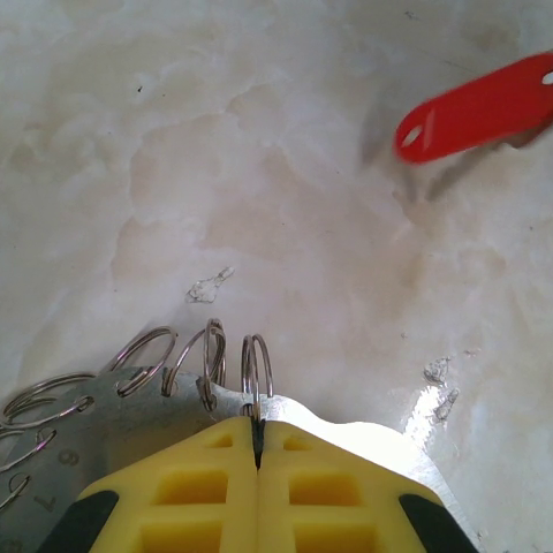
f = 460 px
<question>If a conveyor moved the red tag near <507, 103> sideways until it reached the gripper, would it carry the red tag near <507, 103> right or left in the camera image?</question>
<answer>left</answer>
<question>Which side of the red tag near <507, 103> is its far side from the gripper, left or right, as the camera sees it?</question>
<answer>right</answer>
